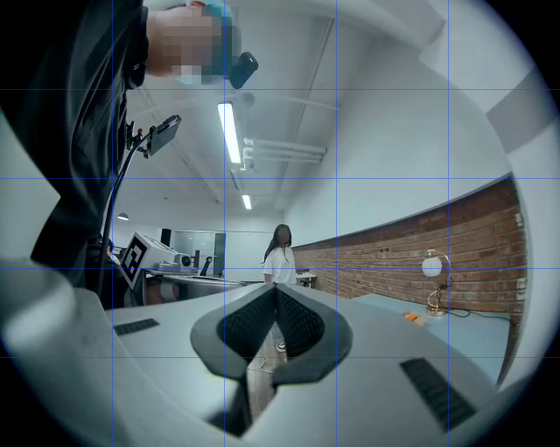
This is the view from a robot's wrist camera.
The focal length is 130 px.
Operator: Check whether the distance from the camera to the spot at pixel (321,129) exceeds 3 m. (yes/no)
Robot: no
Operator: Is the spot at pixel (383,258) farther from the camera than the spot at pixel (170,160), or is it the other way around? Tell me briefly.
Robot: The spot at pixel (170,160) is deeper.
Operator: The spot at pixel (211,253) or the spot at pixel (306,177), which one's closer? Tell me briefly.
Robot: The spot at pixel (306,177) is the nearer one.
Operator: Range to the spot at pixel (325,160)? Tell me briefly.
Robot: It's roughly 2.08 m from the lens.
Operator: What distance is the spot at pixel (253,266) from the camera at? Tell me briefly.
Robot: The camera is 4.86 m from the spot at pixel (253,266).
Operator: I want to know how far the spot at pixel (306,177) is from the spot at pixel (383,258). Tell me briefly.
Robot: The distance is about 2.56 m.
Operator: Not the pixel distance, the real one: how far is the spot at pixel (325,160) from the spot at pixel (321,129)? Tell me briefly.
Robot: Estimated: 0.55 m.
